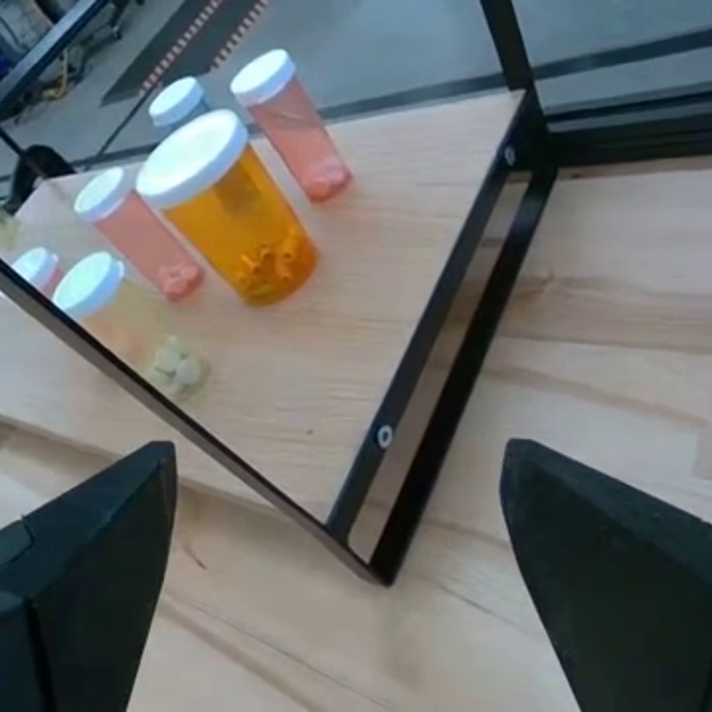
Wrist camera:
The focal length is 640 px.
To grasp the yellowish medicine bottle at (206, 184), what opening width is needed?
a) 3.8 cm b) 6.2 cm

a

I'm curious how long the yellowish medicine bottle at (206, 184) is.
a) 4.2 cm b) 13.1 cm c) 7.4 cm d) 23.1 cm

c

Say the depth of the cap at (88, 287).
a) 11.1 cm b) 21.5 cm

b

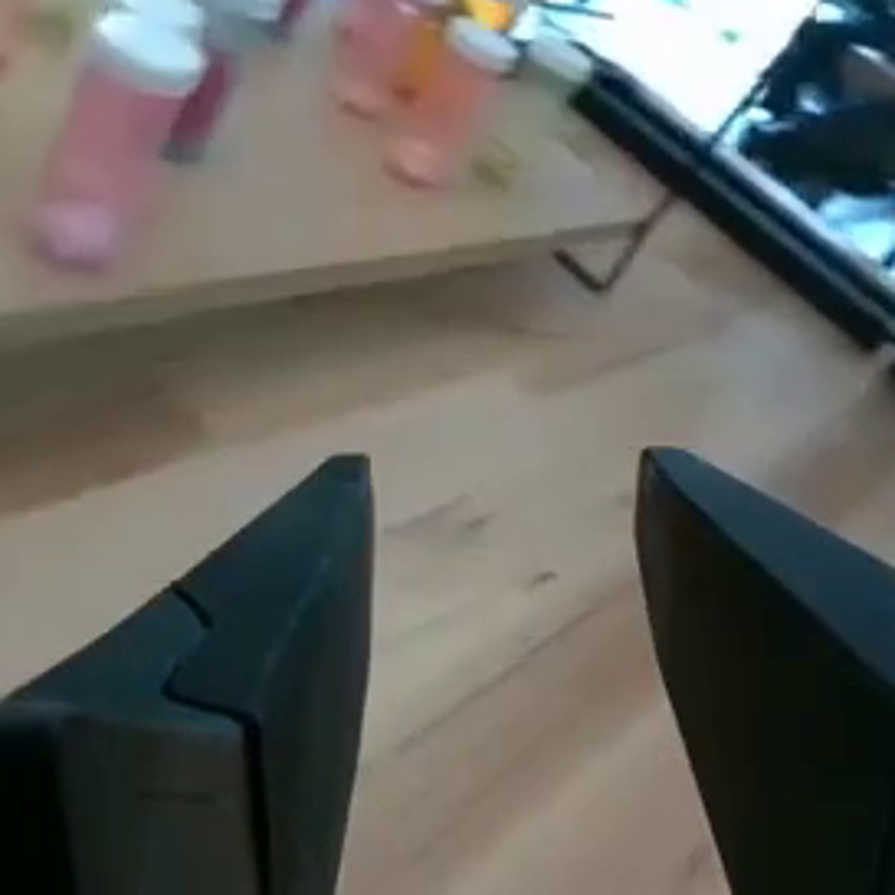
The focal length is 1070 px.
To grasp the bottle at (145, 63), what opening width is needed?
a) 5.0 cm b) 2.4 cm

b

I'm curious how long the bottle at (145, 63) is.
a) 6.5 cm b) 17.1 cm c) 10.6 cm

a

Say the depth of the bottle at (145, 63).
a) 12.2 cm b) 17.3 cm c) 24.7 cm d) 8.6 cm

c

